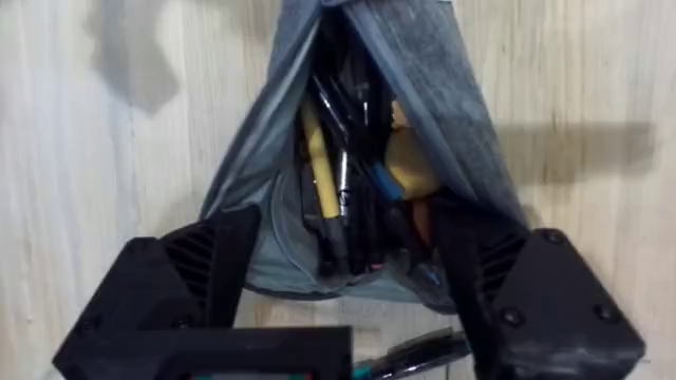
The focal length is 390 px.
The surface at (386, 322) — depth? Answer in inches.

Around 10.2 in.

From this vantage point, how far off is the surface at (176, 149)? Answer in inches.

Around 11.0 in.

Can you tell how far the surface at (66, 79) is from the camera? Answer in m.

Around 0.293 m.

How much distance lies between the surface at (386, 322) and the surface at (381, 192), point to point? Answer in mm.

Around 98 mm.

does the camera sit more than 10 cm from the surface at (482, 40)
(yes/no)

Yes.

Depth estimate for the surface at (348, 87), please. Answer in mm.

Around 209 mm.

